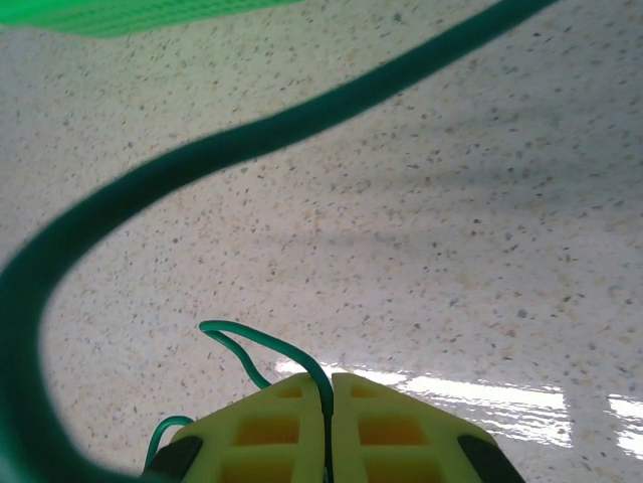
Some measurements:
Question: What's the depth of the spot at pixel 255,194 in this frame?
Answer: 22 cm

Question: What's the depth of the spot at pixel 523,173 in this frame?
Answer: 16 cm

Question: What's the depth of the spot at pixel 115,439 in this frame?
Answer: 30 cm

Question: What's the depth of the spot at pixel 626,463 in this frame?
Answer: 16 cm

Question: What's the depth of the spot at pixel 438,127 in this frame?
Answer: 18 cm

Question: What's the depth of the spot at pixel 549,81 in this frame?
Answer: 16 cm

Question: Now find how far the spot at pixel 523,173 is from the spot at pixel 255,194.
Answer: 14 cm

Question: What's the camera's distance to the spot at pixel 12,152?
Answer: 33 cm

